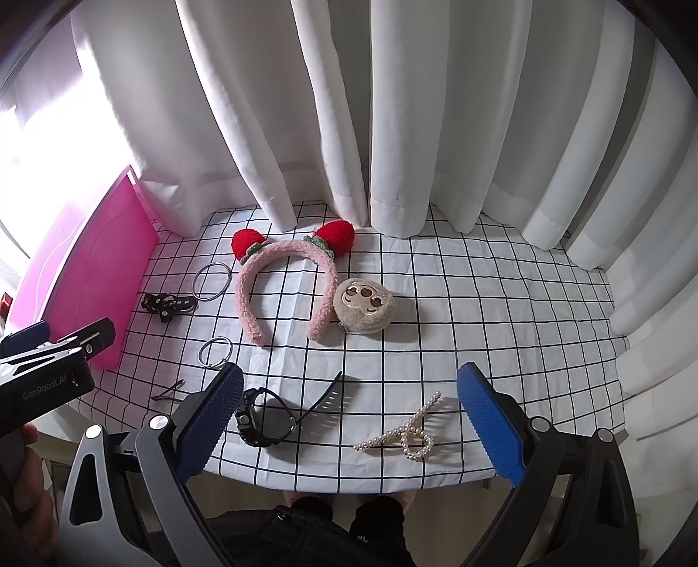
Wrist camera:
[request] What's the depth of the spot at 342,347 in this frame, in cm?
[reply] approximately 32.9cm
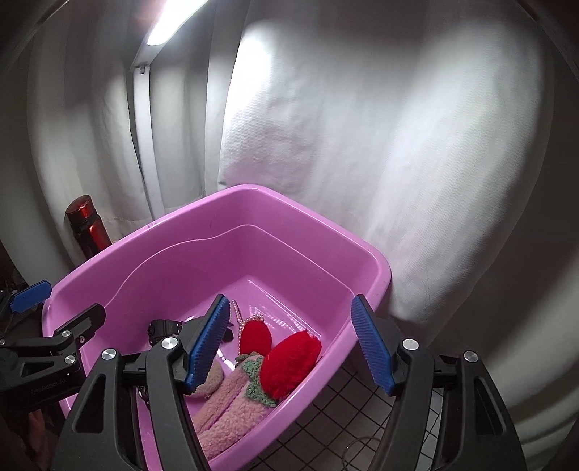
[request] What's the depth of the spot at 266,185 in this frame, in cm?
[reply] approximately 32.5cm
